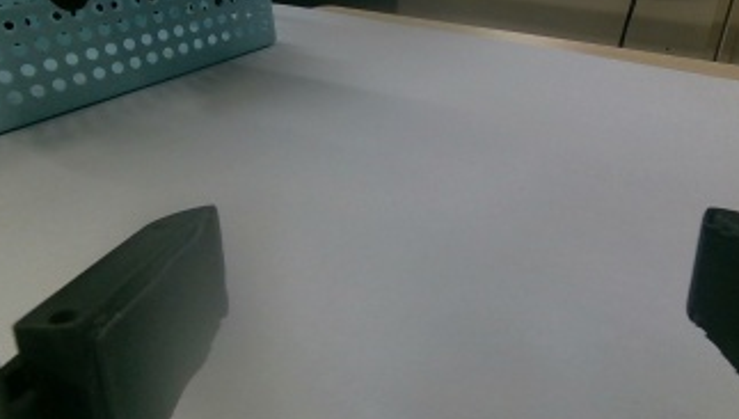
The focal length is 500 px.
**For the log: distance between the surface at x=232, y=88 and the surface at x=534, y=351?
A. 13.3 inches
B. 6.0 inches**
A.

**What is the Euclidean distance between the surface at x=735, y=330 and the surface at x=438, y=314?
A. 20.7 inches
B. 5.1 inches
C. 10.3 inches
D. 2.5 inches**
B.

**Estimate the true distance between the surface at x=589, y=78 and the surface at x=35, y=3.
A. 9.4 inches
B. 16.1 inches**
B.

